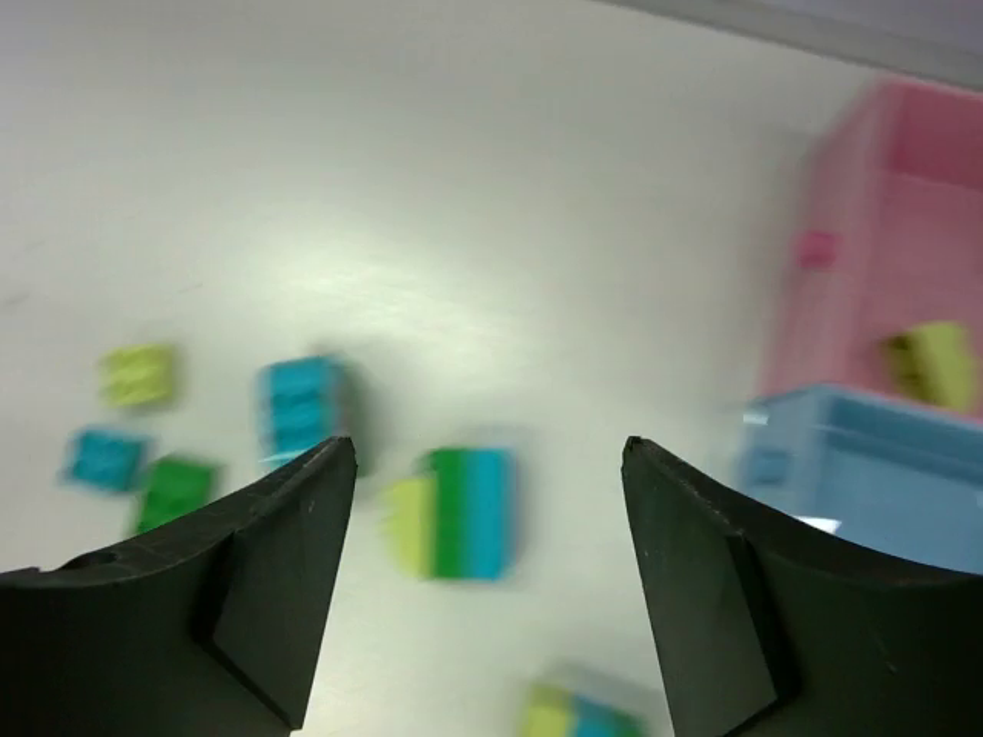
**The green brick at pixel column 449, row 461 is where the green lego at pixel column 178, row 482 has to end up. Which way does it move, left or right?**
Right.

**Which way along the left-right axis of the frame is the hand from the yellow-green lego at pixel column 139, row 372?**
Right.

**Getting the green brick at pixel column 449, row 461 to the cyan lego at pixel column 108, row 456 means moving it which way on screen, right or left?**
Left.

